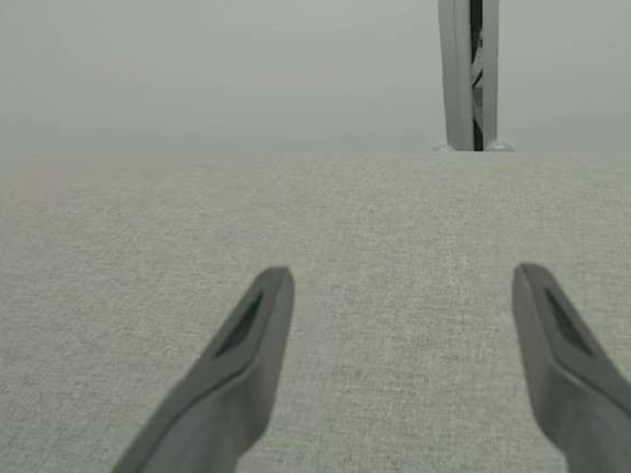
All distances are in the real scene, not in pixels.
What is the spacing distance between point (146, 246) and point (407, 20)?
42.5cm

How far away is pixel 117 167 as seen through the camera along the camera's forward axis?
0.47 m

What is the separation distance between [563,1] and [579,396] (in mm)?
594

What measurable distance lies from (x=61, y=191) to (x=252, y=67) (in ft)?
1.10

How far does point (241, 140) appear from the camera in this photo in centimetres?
76.0

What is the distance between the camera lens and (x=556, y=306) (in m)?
0.09

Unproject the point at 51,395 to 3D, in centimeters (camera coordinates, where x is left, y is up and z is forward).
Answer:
(10.8, -6.6, 24.2)

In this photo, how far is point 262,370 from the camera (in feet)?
0.28

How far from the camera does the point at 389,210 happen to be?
0.32 m

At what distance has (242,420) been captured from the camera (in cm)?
8.3

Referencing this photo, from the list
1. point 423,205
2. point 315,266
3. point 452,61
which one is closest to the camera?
point 315,266

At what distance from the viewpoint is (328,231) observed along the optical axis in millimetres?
312

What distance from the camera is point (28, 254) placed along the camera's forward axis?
0.35 metres

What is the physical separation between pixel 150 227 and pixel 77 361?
0.11m

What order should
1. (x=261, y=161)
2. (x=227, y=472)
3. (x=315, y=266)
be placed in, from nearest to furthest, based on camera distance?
(x=227, y=472), (x=315, y=266), (x=261, y=161)

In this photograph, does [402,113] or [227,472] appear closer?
[227,472]

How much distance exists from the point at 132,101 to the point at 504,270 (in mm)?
650

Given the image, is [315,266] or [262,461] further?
[315,266]

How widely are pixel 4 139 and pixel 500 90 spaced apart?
727mm

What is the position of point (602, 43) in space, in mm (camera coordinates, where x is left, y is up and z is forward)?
(-314, 213, 558)

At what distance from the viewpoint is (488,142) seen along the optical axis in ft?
2.21

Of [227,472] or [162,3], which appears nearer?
[227,472]

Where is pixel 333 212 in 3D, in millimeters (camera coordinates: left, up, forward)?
(-11, 15, 330)
